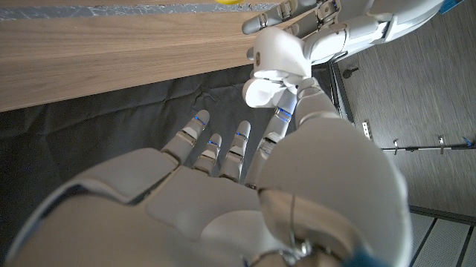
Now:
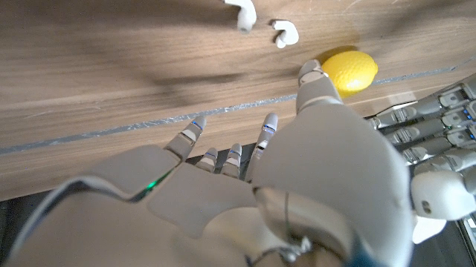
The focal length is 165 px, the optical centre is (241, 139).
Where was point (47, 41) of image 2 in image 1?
out of view
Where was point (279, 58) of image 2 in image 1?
out of view
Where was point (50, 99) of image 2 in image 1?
out of view
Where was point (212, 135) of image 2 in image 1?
[98, 59]
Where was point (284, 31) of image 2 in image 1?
out of view
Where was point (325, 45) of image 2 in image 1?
out of view
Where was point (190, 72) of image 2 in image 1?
out of view
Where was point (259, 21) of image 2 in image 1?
out of view
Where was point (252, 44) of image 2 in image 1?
out of view
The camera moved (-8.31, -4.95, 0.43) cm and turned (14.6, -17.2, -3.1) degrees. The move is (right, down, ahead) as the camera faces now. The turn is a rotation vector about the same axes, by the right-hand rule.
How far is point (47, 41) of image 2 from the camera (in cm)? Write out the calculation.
Match in image 1: out of view, so can't triangulate
Depth by eye: about 12.2 cm
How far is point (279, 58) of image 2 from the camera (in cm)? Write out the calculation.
Match in image 1: out of view, so can't triangulate
Depth by eye: about 20.8 cm
